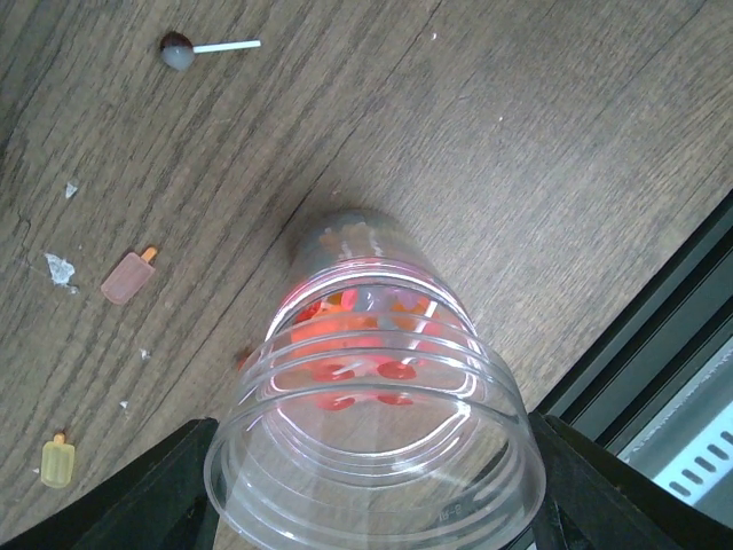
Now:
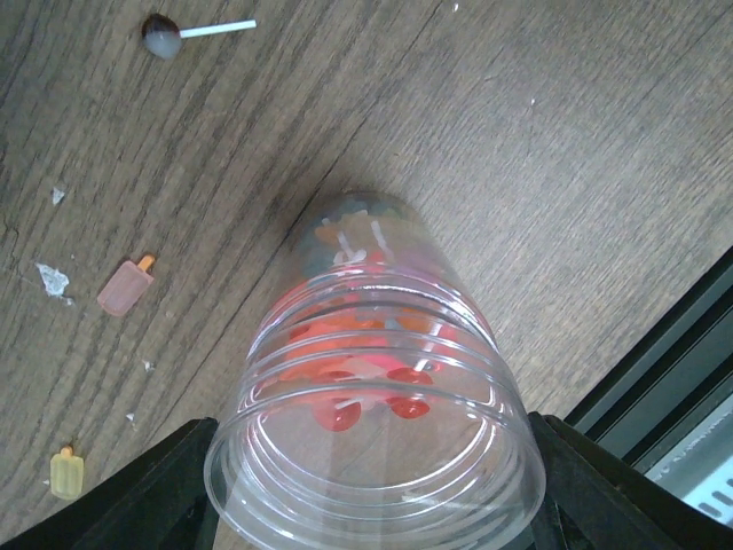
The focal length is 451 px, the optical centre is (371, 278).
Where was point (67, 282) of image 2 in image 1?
[72, 271]
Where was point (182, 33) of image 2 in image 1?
[195, 49]
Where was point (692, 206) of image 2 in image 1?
[640, 214]
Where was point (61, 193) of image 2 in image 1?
[74, 187]
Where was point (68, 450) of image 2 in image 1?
[60, 437]
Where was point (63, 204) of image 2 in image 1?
[75, 198]
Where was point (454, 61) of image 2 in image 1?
[432, 81]
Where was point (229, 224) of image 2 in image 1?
[228, 220]
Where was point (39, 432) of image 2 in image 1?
[33, 419]
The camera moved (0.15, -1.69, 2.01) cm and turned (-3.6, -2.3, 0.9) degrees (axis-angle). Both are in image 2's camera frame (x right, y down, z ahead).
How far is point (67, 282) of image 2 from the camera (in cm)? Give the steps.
In image 1: (72, 271)
Lens distortion: small
Without the rotation = (72, 271) rotated by (3.6, 2.3, -0.9) degrees = (96, 248)
Parallax in y = 248 − 282 = -34 px
Pixels from centre = 248 − 278 = -30 px
Depth = (focal length × move down − pixels from centre × move ahead) ÷ parallax = (451 × (-1.69) − (-30) × 2.01) ÷ (-34) = (-762.19 − (-60.3)) ÷ (-34) = -701.89 ÷ (-34) = 20.6 cm
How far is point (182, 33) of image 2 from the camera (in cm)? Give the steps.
In image 1: (195, 49)
Lens distortion: small
Without the rotation = (195, 49) rotated by (3.6, 2.3, -0.9) degrees = (206, 19)
Parallax in x = 206 − 182 = 24 px
Pixels from centre = 206 − 371 = -165 px
Depth = (focal length × move right − pixels from centre × move ahead) ÷ parallax = (451 × 0.15 − (-165) × 2.01) ÷ 24 = (67.65 − (-331.65)) ÷ 24 = 399.3 ÷ 24 = 16.6 cm
